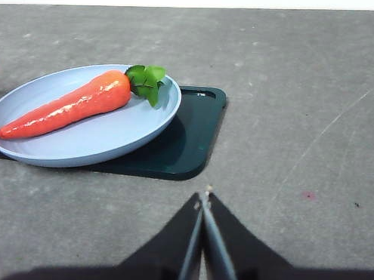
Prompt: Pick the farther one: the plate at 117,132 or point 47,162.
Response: plate at 117,132

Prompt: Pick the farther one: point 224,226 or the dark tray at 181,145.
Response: dark tray at 181,145

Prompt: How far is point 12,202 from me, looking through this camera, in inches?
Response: 11.9

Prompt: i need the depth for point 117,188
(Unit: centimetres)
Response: 30.7

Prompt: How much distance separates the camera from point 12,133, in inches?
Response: 13.5

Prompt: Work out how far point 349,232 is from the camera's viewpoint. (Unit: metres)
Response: 0.249

